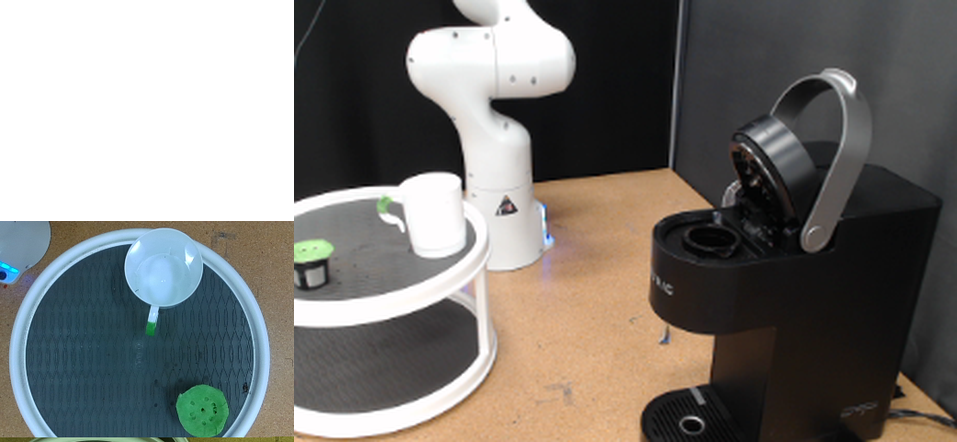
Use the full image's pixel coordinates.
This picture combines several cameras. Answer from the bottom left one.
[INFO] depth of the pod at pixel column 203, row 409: 0.30 m.
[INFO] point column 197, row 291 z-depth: 0.34 m.
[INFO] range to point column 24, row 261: 0.51 m.
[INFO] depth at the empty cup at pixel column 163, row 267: 0.33 m.
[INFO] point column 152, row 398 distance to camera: 0.33 m.
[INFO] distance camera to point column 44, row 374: 0.34 m.
